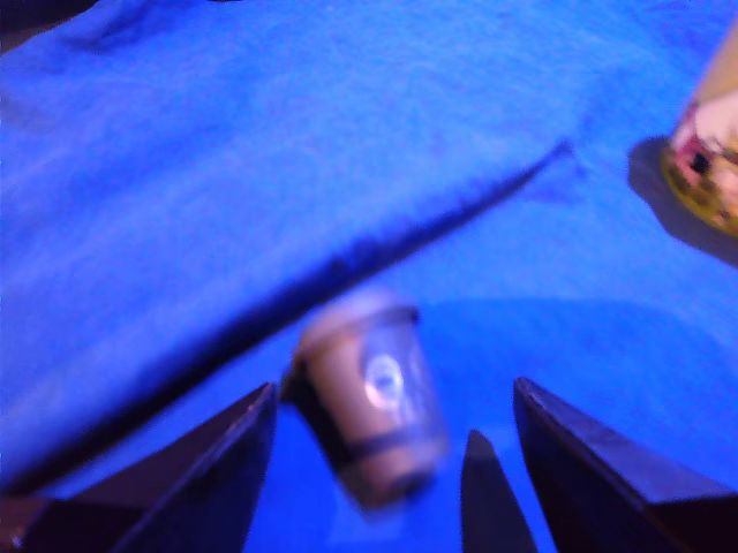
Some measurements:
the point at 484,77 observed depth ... 24.1 cm
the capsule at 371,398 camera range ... 11.9 cm
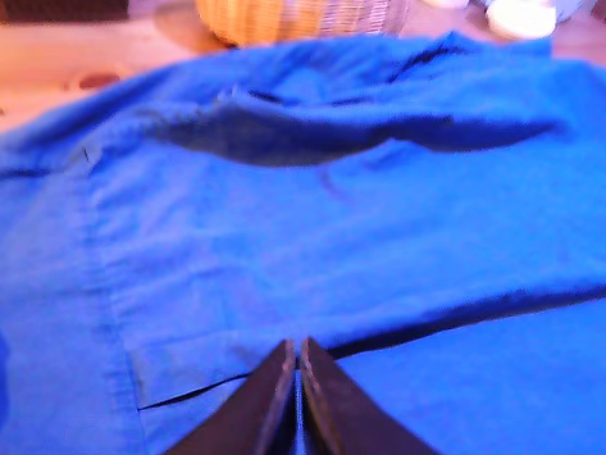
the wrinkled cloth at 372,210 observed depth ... 41.3 cm
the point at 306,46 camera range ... 51.9 cm
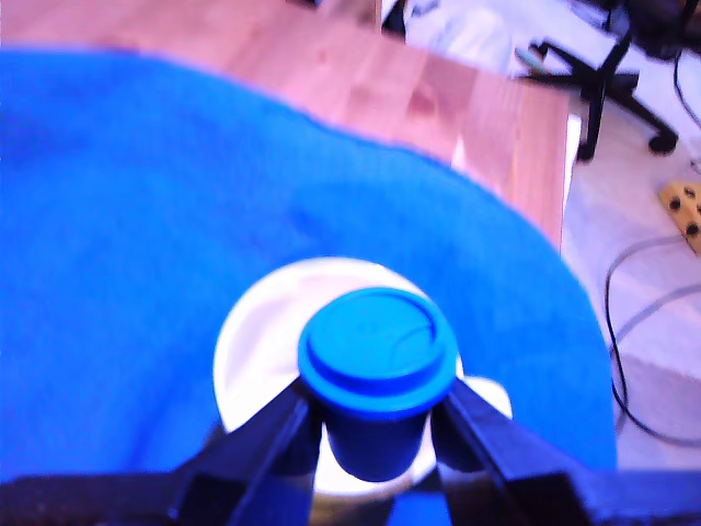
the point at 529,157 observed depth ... 37.8 cm
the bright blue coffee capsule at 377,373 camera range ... 8.9 cm
